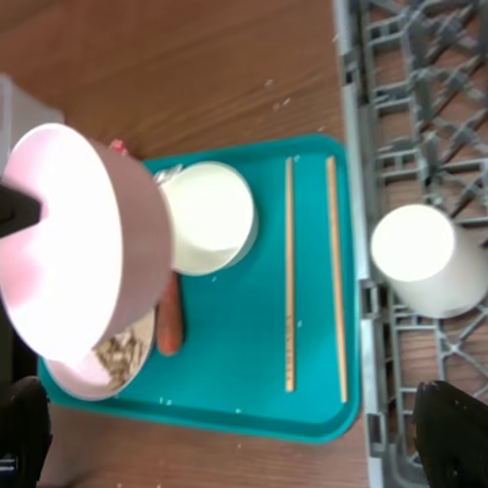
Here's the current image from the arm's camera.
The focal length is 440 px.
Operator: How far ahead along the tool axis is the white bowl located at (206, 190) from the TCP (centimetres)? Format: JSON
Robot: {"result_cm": 37.5}
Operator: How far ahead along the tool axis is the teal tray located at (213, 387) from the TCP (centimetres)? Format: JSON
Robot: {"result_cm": 29.4}
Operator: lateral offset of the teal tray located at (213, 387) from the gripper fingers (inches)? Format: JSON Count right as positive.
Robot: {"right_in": -0.9}
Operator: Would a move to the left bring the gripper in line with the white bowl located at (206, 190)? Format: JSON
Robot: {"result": true}
